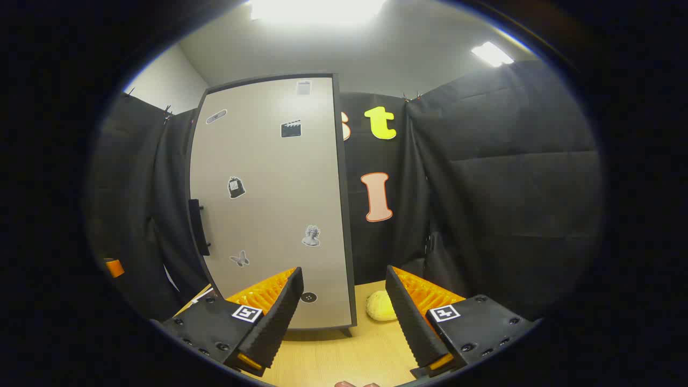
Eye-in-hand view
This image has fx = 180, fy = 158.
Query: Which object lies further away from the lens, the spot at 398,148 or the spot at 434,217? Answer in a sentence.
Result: The spot at 398,148 is further.
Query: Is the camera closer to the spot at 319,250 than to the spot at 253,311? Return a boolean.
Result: False
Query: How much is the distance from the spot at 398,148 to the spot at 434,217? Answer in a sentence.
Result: I get 567 mm.
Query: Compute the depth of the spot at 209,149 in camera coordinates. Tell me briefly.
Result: 302 mm or so.
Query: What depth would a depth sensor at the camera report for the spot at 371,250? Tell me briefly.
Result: About 1132 mm.
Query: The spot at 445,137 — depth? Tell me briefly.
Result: Around 690 mm.
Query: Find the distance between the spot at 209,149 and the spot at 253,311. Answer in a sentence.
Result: They're about 418 mm apart.
